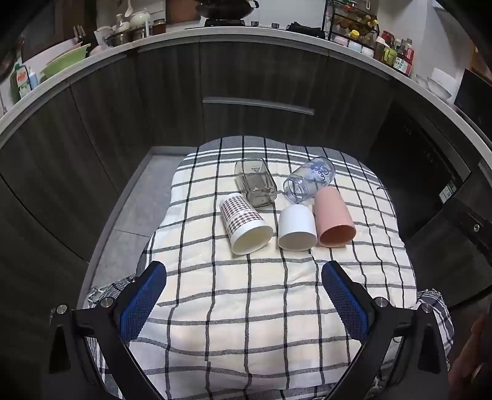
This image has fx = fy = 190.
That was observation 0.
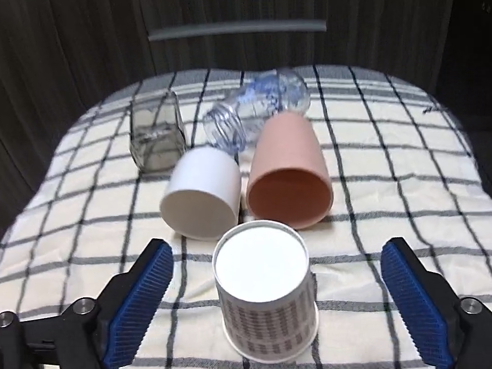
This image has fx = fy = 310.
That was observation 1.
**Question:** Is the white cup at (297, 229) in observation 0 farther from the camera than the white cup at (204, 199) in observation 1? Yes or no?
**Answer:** yes

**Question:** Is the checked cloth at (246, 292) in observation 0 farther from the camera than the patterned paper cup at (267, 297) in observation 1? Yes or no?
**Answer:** yes

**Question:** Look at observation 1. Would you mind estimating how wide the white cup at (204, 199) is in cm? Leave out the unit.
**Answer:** 6.2

